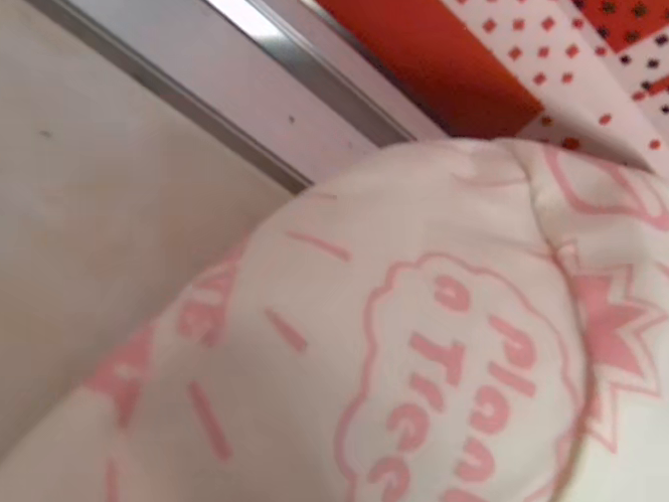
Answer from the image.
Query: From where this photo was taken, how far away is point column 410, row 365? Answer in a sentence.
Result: It's 0.091 m away.
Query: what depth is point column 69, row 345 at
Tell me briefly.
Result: Looks like 0.093 m.
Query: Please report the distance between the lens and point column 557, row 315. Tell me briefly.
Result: 0.106 m, roughly.
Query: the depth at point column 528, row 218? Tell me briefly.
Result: Roughly 0.118 m.
